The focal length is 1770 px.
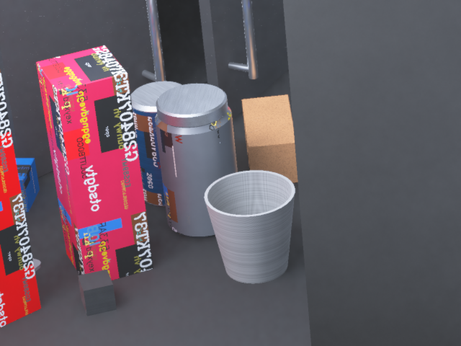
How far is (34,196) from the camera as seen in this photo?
1.929m

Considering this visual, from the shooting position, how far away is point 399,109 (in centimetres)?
138.9

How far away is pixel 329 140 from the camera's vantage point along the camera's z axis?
1410 mm

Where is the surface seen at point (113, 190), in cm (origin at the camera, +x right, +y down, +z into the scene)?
(-11.5, 1.7, 173.0)

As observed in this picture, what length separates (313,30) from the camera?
53.66 inches

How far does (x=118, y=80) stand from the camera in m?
1.678

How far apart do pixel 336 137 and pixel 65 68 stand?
1.268 ft

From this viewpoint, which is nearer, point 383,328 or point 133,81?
point 383,328

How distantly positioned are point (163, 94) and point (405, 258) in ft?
1.420

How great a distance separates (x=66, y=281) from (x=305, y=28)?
524mm

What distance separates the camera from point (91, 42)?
6.413 feet

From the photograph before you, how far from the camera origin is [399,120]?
139.4 centimetres

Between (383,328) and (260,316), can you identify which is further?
(260,316)

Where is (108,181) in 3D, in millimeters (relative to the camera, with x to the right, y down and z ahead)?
(-119, 8, 1723)

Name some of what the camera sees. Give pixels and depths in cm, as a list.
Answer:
- cube (97, 293): 171.4 cm
- box (270, 135): 190.4 cm

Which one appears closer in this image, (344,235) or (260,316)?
(344,235)

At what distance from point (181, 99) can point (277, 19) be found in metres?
0.347

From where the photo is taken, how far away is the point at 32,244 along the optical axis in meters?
1.851
